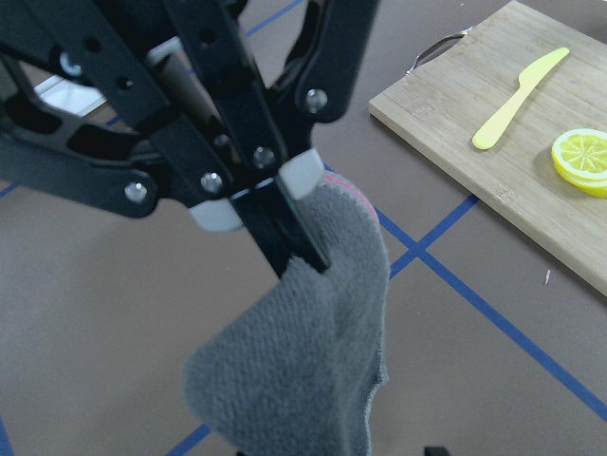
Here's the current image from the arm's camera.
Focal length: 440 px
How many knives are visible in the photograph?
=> There is one knife visible.
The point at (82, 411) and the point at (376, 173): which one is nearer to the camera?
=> The point at (82, 411)
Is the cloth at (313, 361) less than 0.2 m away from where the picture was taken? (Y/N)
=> Y
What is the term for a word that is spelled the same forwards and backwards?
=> A palindrome.
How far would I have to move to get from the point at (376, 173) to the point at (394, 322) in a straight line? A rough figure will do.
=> About 0.16 m
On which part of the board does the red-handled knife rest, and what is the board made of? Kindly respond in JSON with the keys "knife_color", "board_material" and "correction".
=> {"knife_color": "yellow", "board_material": "wood or a wood-like material", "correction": "The knife on the board does not have a red handle; it is pale yellow throughout."}
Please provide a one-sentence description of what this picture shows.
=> A black robotic gripper holds a grey cloth above a dark surface marked with blue lines, beside a wooden board bearing a yellow knife and a lemon piece.
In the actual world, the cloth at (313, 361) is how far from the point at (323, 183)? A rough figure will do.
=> About 0.07 m
